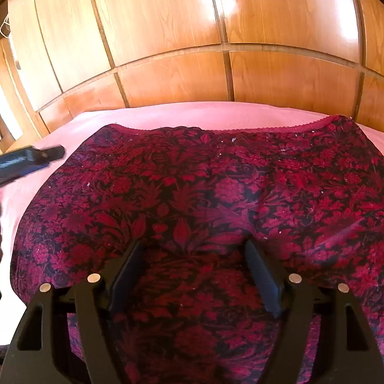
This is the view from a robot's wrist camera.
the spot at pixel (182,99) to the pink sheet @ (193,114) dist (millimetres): 245
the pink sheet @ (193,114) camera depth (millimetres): 349
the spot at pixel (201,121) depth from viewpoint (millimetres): 328
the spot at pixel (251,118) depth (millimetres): 300
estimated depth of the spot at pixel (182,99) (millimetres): 544
